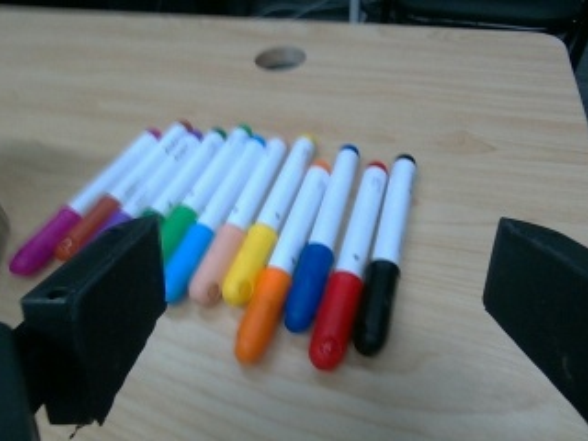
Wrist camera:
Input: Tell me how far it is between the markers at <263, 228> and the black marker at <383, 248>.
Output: 6.4 cm
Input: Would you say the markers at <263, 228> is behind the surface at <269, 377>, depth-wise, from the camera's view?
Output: yes
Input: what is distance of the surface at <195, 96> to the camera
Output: 34.7 cm
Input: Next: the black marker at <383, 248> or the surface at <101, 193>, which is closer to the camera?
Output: the black marker at <383, 248>
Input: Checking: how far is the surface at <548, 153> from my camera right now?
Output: 26.6 cm
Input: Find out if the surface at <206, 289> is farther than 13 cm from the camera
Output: yes
